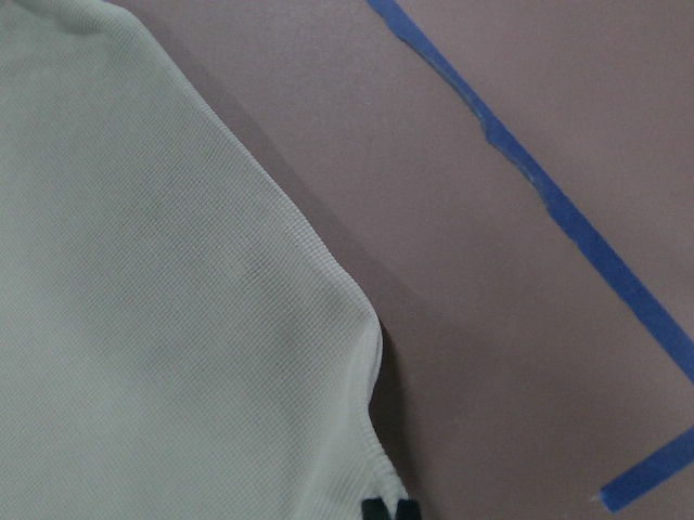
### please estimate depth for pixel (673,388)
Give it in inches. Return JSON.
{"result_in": 7.6}

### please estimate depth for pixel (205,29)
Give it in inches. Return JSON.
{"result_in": 9.9}

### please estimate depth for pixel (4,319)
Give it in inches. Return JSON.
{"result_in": 10.2}

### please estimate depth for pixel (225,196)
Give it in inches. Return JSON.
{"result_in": 9.3}

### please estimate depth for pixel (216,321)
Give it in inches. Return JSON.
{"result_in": 9.2}

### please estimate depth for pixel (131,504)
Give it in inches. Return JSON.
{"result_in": 9.2}

